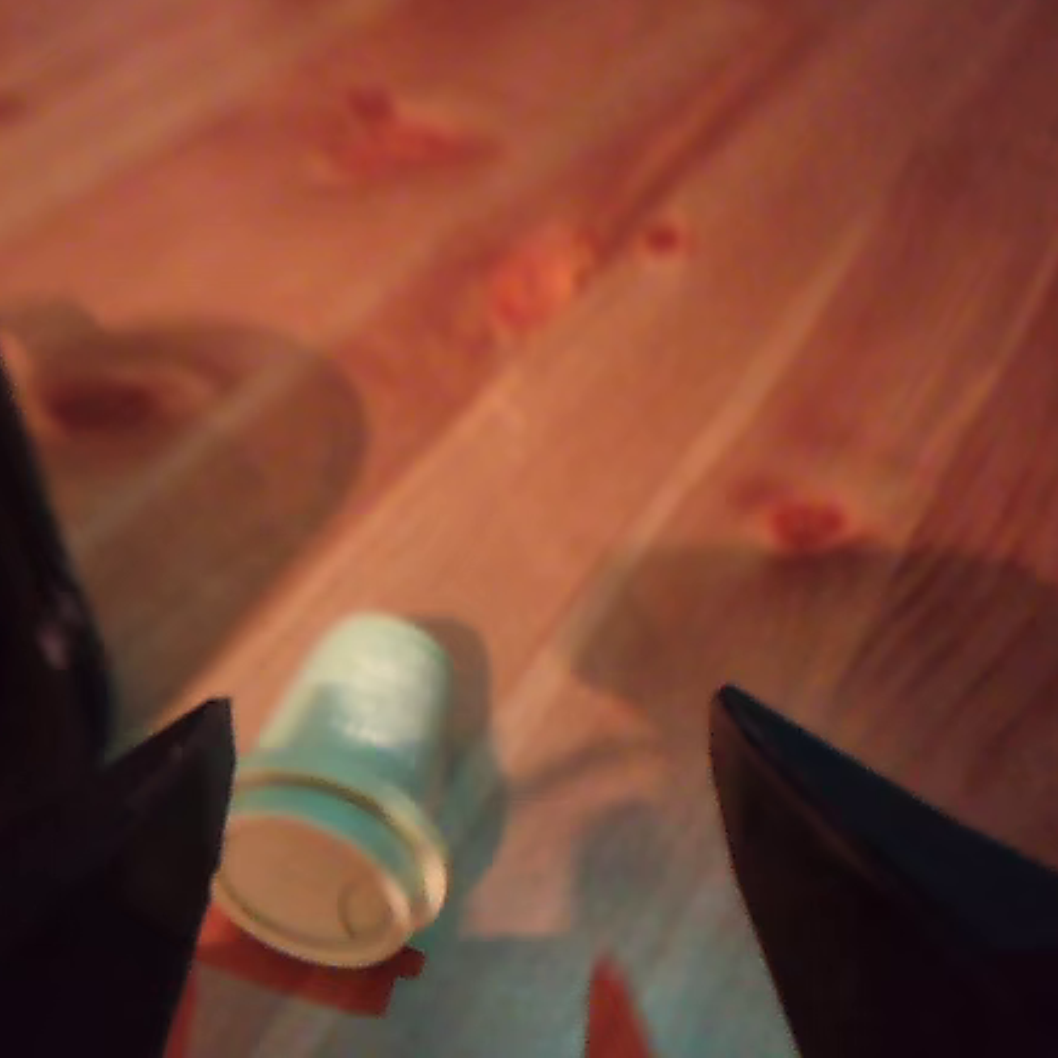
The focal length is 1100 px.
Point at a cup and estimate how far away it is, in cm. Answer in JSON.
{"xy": [331, 874], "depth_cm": 14.1}
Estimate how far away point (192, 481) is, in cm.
22.8
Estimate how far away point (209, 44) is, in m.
0.37
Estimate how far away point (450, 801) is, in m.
0.18
